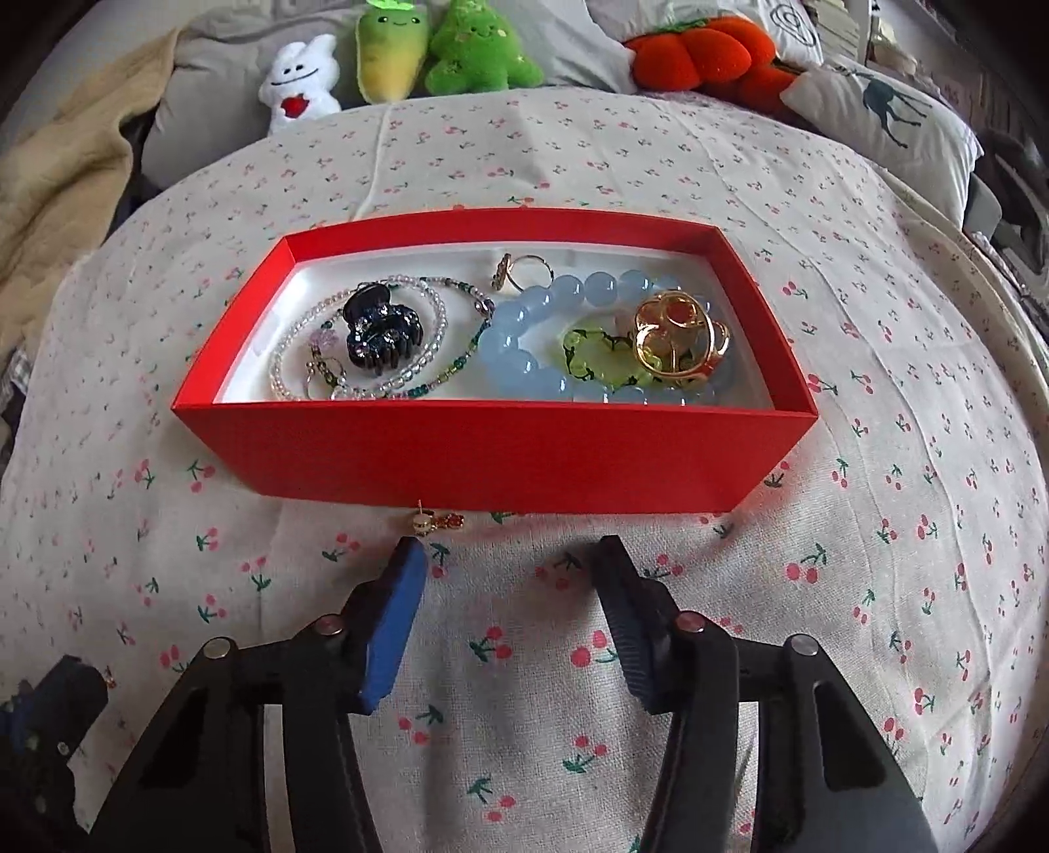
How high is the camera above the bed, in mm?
121
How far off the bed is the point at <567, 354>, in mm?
31
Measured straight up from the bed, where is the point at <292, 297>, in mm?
32
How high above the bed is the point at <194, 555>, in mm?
0
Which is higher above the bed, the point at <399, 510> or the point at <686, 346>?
point at <686, 346>
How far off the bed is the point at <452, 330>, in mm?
29
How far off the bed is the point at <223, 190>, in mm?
23
